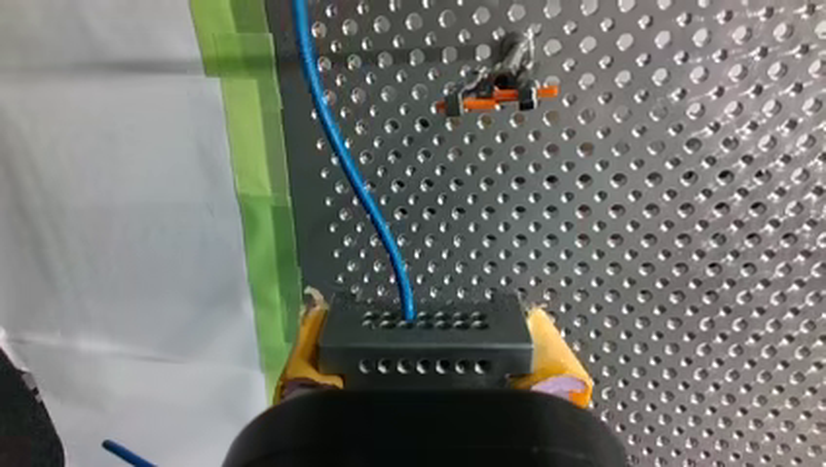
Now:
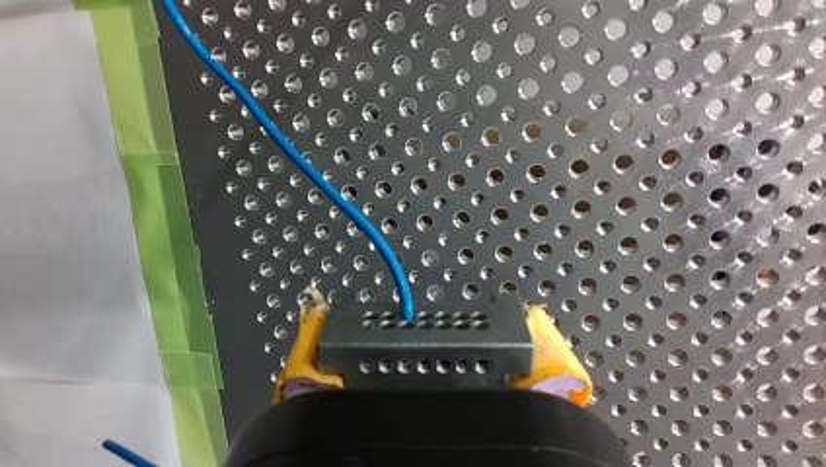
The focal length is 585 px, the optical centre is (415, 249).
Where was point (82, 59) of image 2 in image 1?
[208, 115]
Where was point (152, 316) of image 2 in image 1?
[255, 317]
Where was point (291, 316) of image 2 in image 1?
hidden
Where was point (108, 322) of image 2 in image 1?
[211, 318]
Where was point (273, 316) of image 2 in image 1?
hidden
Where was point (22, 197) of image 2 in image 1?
[136, 215]
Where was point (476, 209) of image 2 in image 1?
[534, 261]
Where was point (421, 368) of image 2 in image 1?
moved
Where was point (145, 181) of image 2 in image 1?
[258, 216]
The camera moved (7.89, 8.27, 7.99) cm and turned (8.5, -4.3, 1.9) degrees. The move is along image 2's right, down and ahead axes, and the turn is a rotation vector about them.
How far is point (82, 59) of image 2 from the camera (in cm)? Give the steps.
Same point in image 1: (208, 115)
Lens distortion: small
Corrected for the turn = (208, 115) rotated by (-8.5, 4.3, -1.9) degrees = (257, 212)
Shift in x = 257 - 82 = 175 px
Pixels from centre = 257 - 415 = -158 px
Depth = (focal length * move right - pixels from centre * move ahead) / shift = (585 * 7.89 - (-158) * 7.99) / 175 = (4615.65 - (-1262.42)) / 175 = 5878.07 / 175 = 33.6 cm
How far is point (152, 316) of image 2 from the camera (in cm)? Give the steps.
Same point in image 1: (255, 317)
Lens distortion: small
Corrected for the turn = (255, 317) rotated by (-8.5, 4.3, -1.9) degrees = (301, 410)
Shift in x = 301 - 152 = 149 px
Pixels from centre = 301 - 415 = -114 px
Depth = (focal length * move right - pixels from centre * move ahead) / shift = (585 * 7.89 - (-114) * 7.99) / 149 = (4615.65 - (-910.86)) / 149 = 5526.51 / 149 = 37.1 cm
